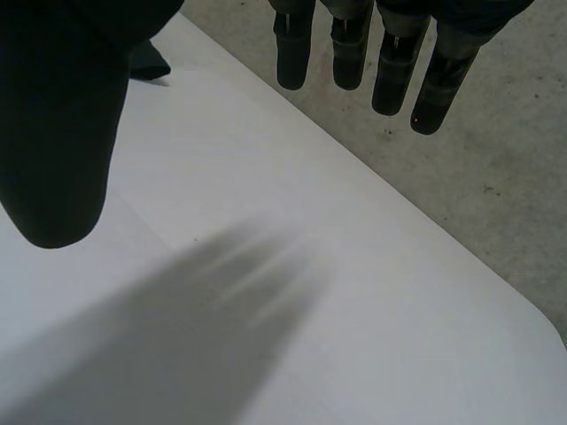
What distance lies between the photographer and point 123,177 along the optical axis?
262 millimetres

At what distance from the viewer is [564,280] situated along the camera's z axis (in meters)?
0.603

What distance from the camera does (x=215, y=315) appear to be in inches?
8.38

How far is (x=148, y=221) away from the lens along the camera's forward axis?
24.1 cm

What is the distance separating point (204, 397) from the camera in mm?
171

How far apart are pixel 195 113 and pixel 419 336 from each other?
34.4cm

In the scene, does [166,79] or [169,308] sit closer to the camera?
[169,308]

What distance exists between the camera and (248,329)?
0.219 m

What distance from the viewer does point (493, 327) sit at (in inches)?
17.35

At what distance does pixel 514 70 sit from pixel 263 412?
0.642 m

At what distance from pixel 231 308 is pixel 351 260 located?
6.71 inches

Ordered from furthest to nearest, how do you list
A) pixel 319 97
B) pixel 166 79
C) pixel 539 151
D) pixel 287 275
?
pixel 319 97, pixel 539 151, pixel 166 79, pixel 287 275

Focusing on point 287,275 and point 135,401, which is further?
point 287,275

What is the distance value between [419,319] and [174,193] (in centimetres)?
26.5

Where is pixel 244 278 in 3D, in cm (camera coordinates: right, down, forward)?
(-2.5, 5.0, 25.1)

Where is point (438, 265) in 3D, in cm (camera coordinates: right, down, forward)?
(22.8, 8.0, 50.0)

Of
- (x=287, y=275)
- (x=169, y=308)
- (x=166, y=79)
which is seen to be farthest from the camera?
(x=166, y=79)

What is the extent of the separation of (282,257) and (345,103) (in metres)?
0.495

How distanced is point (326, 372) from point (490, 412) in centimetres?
18.1

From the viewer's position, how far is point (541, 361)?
0.454 meters

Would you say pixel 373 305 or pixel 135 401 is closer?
pixel 135 401

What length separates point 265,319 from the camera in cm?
23.3

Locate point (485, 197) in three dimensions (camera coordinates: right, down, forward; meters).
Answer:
(0.371, -0.021, 0.628)
